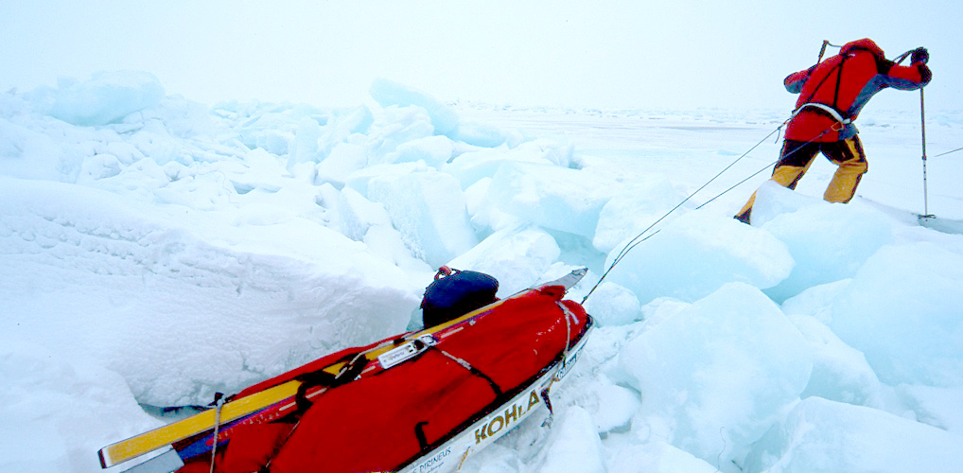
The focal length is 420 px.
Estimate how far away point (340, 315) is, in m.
2.061
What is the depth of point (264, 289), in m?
1.957
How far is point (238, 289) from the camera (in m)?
1.926
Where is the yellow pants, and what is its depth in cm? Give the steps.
Position in the image: (805, 159)
Edges: (736, 214), (865, 156)
Size in pixels = √((865 − 736)² + (214 − 156)²) = 141 px
Real size ≈ 96.2 cm
Distance = focal length × real size / size in pixels = 420 × 96.2 / 141 = 286.6 cm
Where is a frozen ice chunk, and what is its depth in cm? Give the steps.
Position in the image: (700, 258)
Edges: (605, 264), (787, 251)
Size in pixels = √((787 − 605)² + (264 − 251)²) = 182 px
Real size ≈ 98.6 cm
Distance = focal length × real size / size in pixels = 420 × 98.6 / 182 = 227.5 cm
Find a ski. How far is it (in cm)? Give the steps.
Position in the image: (278, 392)
Edges: (101, 465), (583, 272)
Size in pixels = √((583 − 101)² + (465 − 272)²) = 519 px
Real size ≈ 184.5 cm
Distance = focal length × real size / size in pixels = 420 × 184.5 / 519 = 149.3 cm
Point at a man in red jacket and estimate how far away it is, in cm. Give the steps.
Position in the image: (838, 113)
Edges: (747, 221), (919, 48)
Size in pixels = √((919 − 747)² + (221 − 48)²) = 244 px
Real size ≈ 158.2 cm
Distance = focal length × real size / size in pixels = 420 × 158.2 / 244 = 272.3 cm
